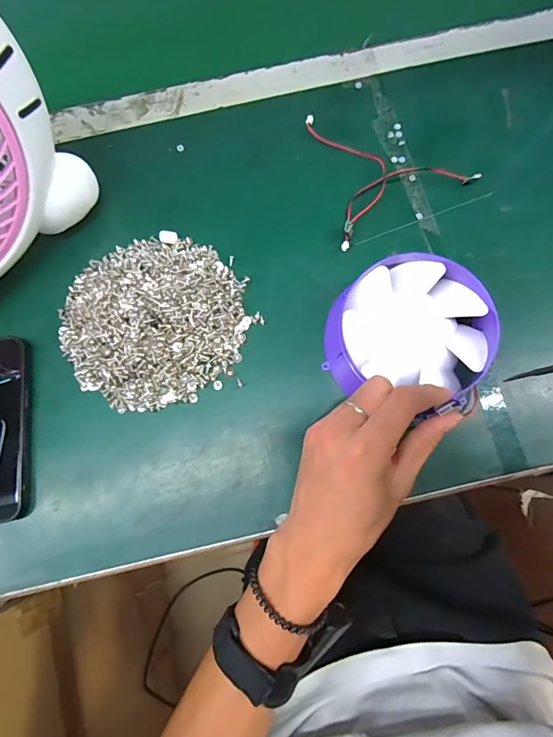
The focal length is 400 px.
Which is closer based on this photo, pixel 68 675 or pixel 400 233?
pixel 400 233

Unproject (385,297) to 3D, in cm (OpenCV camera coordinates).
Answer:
(8.3, -5.4, 29.9)

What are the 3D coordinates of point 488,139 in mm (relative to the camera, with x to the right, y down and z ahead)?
(199, -215, 372)

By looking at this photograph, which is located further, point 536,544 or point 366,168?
point 536,544

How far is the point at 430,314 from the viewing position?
305 mm

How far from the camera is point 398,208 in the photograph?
0.359 metres

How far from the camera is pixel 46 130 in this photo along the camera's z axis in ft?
0.971

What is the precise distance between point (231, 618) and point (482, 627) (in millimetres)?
258

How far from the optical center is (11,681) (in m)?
0.386

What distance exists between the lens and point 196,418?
0.326m

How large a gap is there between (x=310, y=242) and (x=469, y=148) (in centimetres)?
18.0

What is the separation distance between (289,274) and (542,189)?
0.246 meters

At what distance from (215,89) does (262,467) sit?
365 millimetres

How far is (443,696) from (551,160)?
497 millimetres

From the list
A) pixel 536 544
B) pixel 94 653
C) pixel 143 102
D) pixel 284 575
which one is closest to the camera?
pixel 284 575

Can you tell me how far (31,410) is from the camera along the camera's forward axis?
330mm

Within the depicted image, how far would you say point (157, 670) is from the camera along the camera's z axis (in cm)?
66.3

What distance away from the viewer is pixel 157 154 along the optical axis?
376 mm

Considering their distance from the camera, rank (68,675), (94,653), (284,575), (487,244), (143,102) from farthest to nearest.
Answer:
(94,653)
(68,675)
(143,102)
(487,244)
(284,575)

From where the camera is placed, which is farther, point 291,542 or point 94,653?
point 94,653

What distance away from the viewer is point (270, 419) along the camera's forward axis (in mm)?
321

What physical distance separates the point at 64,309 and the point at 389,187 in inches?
12.20

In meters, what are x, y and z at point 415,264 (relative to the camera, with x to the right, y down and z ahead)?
(0.106, -0.080, 0.301)
